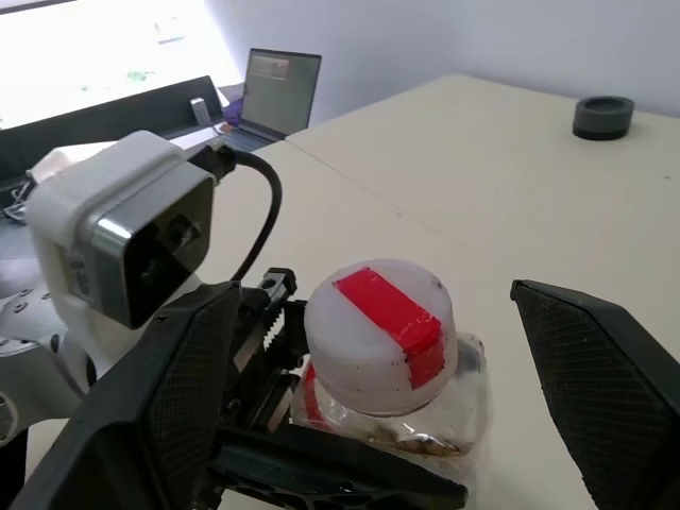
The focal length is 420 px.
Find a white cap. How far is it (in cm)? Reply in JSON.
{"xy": [380, 330], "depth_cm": 9.3}
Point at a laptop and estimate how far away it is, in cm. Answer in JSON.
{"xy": [278, 89], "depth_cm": 94.9}
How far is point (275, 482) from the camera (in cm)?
10.5
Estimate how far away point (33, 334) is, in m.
0.165
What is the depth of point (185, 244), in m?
0.130
